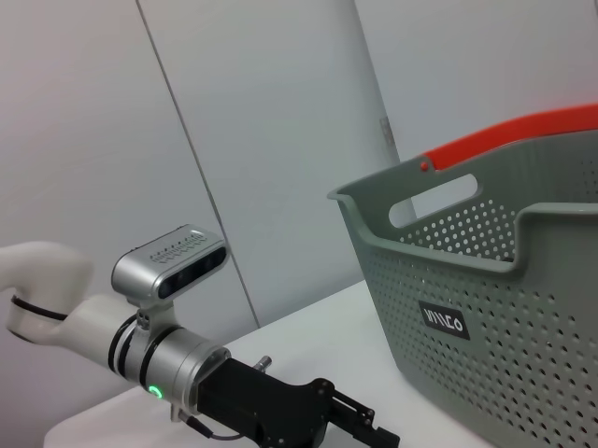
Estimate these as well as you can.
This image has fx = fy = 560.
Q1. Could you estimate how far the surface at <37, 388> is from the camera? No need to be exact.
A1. 79 centimetres.

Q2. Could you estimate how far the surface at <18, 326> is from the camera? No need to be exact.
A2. 51 centimetres.

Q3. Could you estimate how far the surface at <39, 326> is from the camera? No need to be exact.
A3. 51 centimetres.

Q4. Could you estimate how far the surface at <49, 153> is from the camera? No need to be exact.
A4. 77 centimetres.

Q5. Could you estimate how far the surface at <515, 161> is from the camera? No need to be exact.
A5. 61 centimetres.

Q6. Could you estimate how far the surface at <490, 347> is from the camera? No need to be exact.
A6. 37 centimetres.

